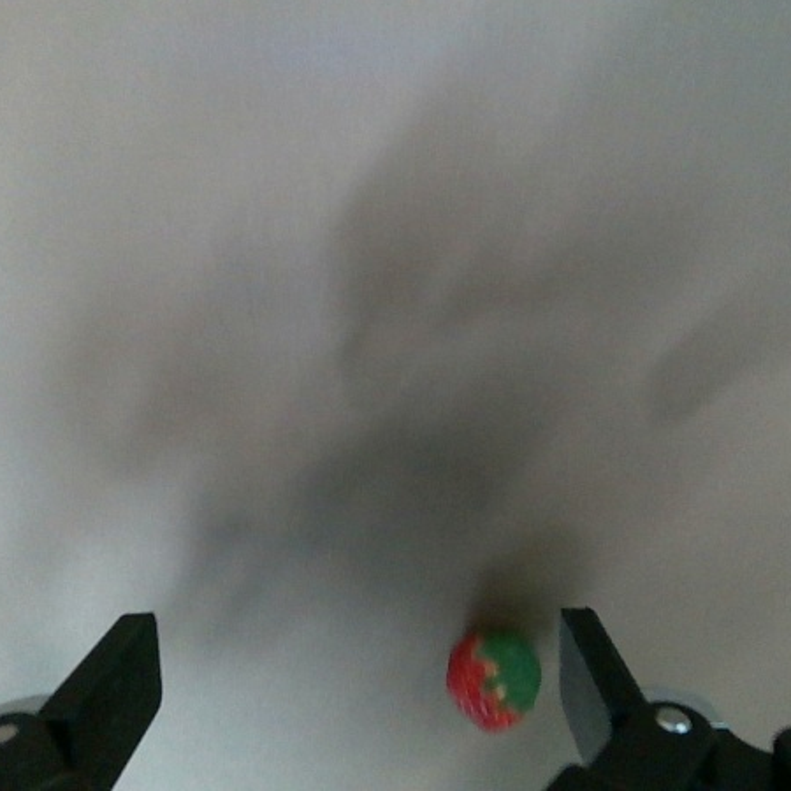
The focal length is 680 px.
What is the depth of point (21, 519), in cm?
24.5
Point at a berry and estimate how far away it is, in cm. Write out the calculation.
Position in the image: (493, 679)
Edges: (493, 633), (493, 732)
Span in the image = 732 - 633 = 99 px
Physical span: about 3.0 cm
Distance = focal length * physical span / span in the image = 680 * 3.0 / 99 = 20.6 cm
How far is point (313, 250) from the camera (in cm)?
18.8
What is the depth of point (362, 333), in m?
0.196
